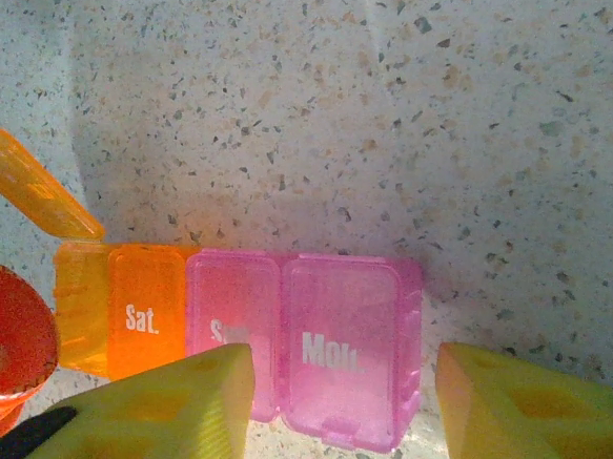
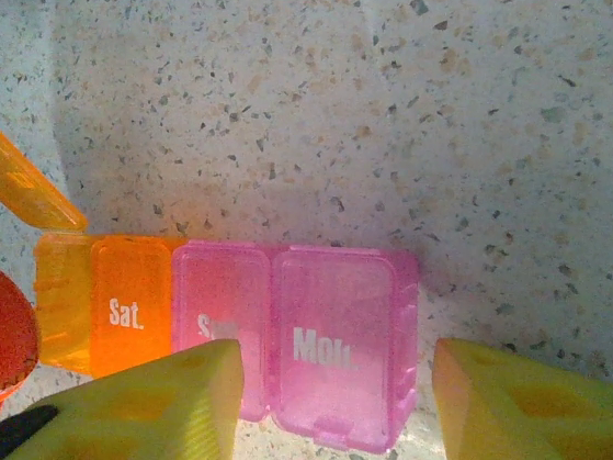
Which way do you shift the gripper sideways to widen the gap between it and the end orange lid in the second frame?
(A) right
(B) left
A
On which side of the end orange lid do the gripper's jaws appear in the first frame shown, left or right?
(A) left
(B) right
B
